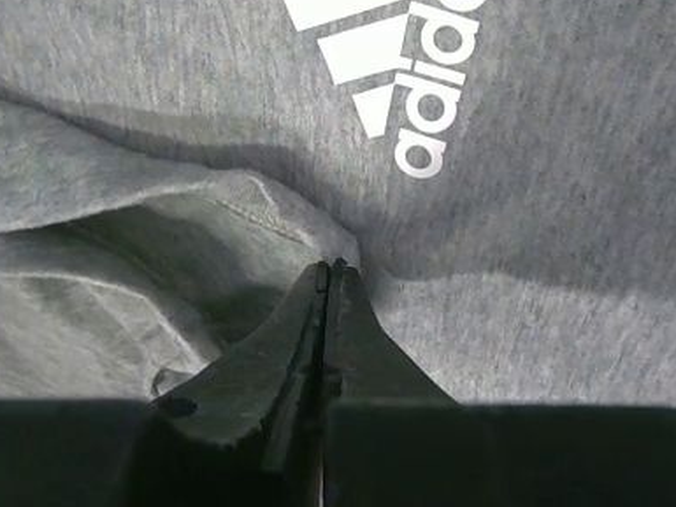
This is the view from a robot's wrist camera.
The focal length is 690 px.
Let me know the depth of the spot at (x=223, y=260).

Somewhere near 176 mm.

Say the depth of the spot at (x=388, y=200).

Estimated at 147 mm.

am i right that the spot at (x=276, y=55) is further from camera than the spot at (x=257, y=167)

no

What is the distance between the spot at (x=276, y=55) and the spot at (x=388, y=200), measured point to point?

Approximately 38 mm.

